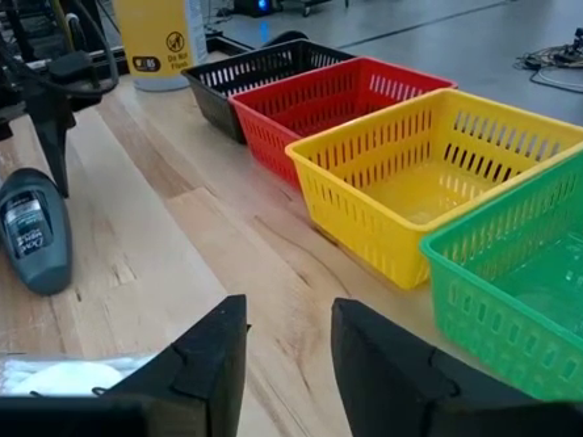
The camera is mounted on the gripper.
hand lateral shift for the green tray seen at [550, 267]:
166 mm to the right
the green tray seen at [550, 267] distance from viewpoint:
248 mm
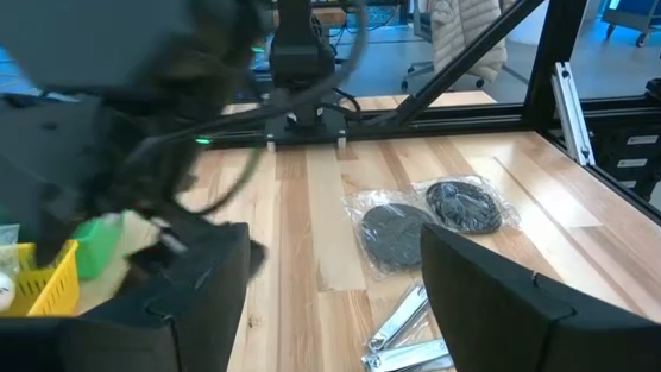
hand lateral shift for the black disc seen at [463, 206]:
160 mm to the right
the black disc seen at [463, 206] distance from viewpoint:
419 mm
